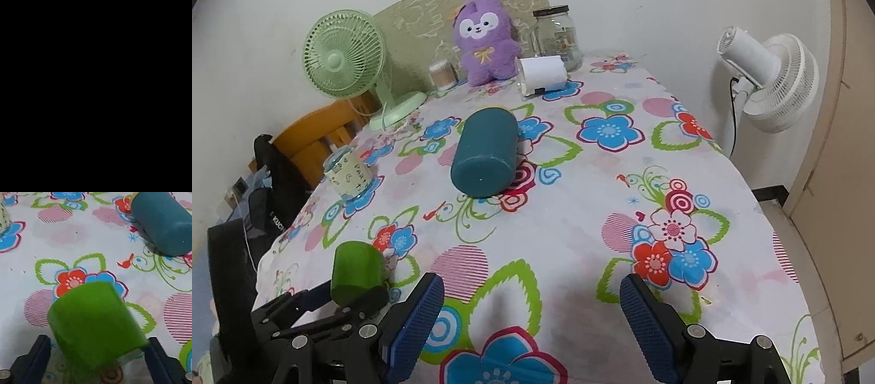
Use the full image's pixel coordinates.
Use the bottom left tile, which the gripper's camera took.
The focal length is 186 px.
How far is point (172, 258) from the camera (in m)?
0.214
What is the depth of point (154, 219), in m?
0.200
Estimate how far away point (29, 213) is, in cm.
26.5
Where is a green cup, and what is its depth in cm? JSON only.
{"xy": [94, 324], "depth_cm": 9.9}
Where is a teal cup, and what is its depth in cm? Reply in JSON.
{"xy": [166, 221], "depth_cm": 18.5}
